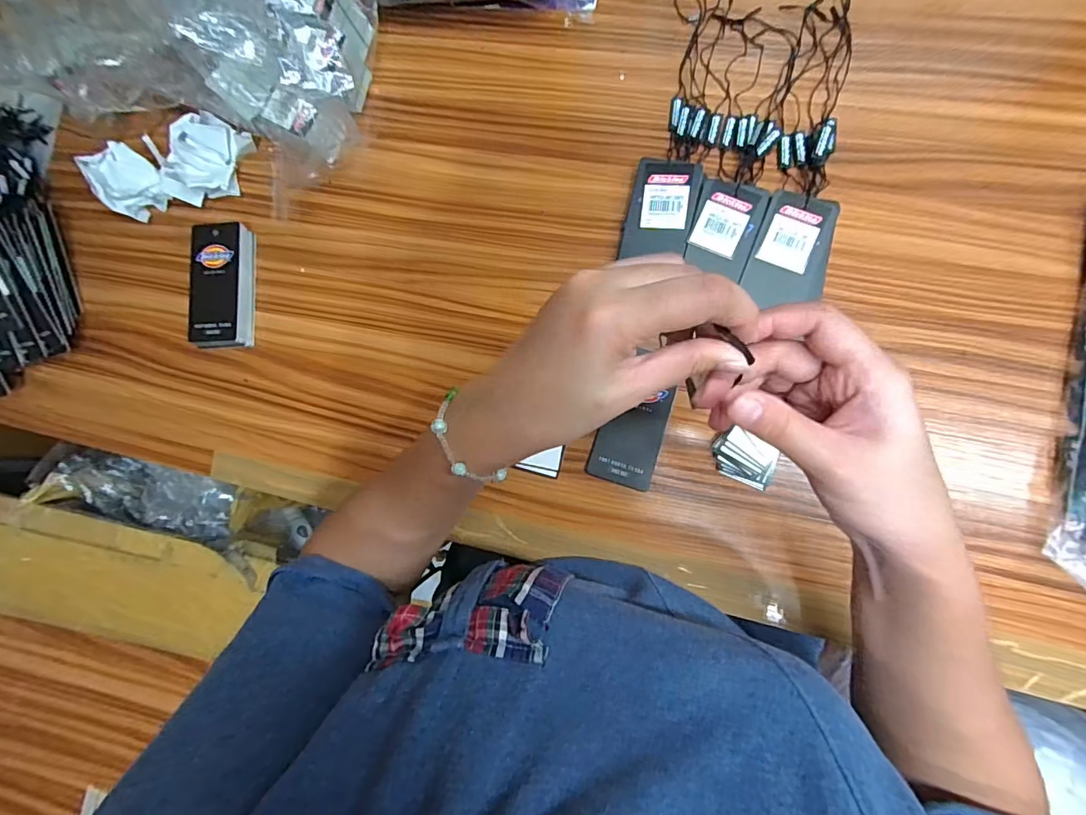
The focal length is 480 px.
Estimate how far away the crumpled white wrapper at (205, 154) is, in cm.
43.4
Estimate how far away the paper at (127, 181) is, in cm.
43.6
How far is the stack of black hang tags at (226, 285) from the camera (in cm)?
43.6
